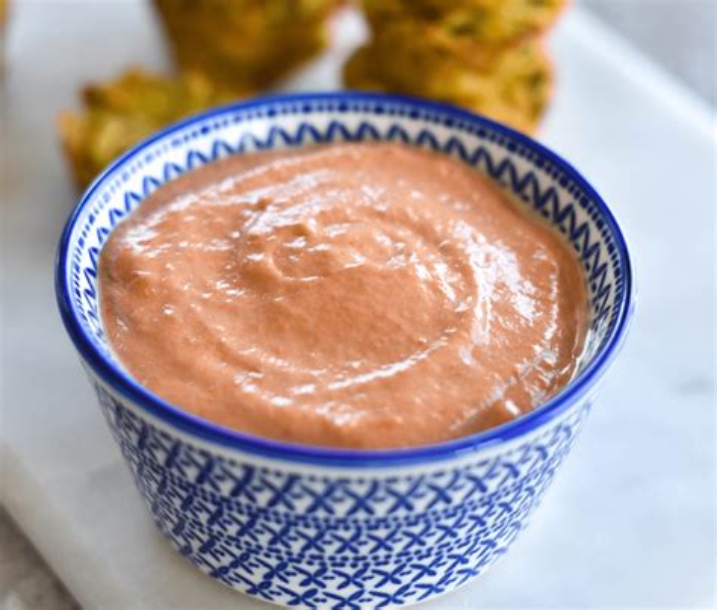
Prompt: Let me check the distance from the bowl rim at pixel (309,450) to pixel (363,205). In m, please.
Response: 0.080 m

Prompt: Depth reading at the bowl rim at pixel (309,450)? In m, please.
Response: 0.292 m

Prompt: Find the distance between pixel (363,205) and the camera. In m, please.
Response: 0.357 m

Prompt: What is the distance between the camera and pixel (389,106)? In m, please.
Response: 0.383 m

